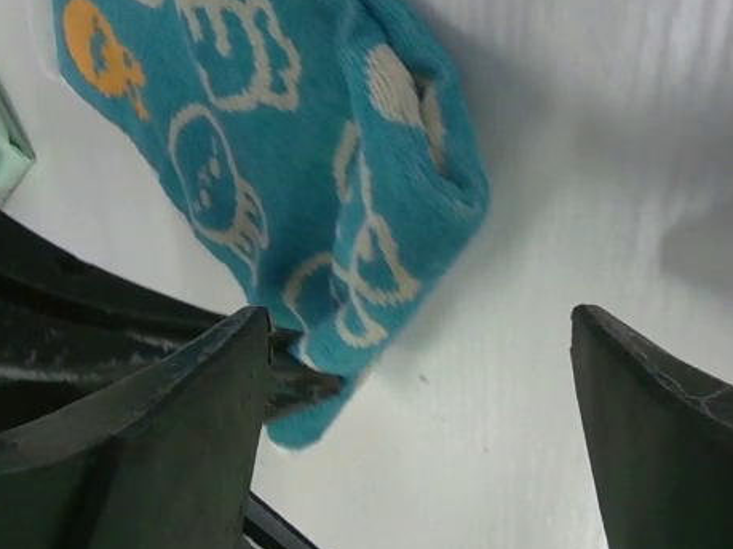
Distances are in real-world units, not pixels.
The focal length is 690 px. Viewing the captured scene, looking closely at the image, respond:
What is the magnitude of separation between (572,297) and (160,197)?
0.22m

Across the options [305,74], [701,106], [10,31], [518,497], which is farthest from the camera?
[10,31]

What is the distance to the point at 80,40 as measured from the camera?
0.27 metres

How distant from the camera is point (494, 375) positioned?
0.680ft

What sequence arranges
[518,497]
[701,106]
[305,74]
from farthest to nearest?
[518,497]
[305,74]
[701,106]

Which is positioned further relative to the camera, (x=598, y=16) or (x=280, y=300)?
(x=280, y=300)

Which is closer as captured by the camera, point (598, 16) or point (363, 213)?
point (598, 16)

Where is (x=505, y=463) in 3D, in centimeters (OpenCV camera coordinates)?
(4.5, 6.0, 22.1)

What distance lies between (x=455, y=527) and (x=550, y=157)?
15.6cm

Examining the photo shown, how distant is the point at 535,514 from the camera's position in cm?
22.0

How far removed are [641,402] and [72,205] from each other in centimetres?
39.4

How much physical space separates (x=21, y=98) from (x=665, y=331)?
389mm

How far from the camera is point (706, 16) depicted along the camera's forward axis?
12.1 centimetres

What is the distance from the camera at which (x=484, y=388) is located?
21.3 centimetres

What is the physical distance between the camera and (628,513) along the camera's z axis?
106 mm

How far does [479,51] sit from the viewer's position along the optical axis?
0.532 ft

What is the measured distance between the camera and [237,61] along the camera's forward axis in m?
0.21

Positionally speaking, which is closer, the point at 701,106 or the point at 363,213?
the point at 701,106

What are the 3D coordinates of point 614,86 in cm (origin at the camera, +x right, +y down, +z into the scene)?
(5.3, -4.0, 14.1)

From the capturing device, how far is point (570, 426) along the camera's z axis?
0.19 m

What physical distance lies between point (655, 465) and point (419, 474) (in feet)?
0.58

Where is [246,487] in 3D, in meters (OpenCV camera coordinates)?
(-0.022, 0.039, 0.132)

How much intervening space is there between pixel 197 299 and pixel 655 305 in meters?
0.24
